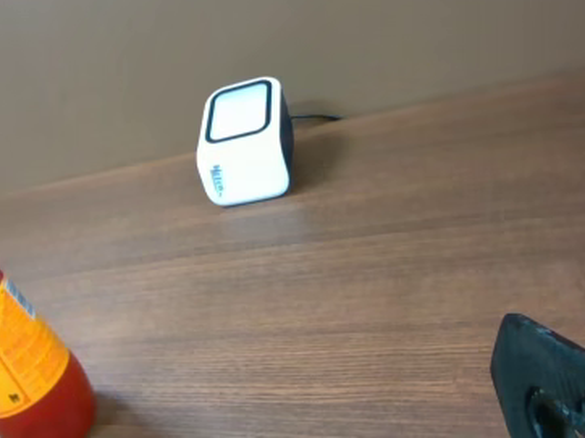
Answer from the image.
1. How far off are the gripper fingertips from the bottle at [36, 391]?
roughly 27.0 centimeters
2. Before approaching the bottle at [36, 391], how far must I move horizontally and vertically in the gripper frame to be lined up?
left by 12.2 centimeters / down by 19.0 centimeters
